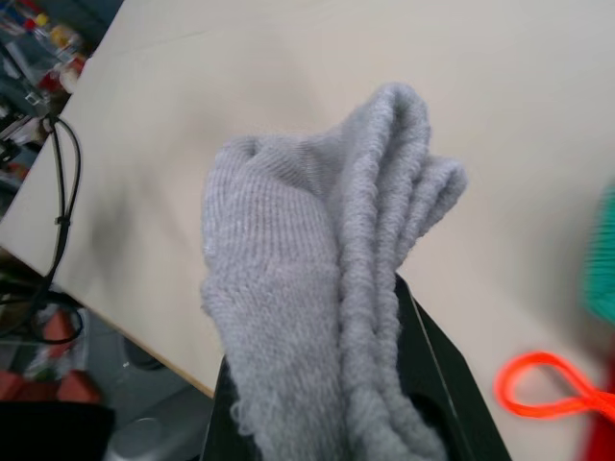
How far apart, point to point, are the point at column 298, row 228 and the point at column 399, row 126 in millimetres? About 34 millimetres
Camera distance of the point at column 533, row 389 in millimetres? About 181 millimetres
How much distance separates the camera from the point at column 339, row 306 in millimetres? About 61 millimetres
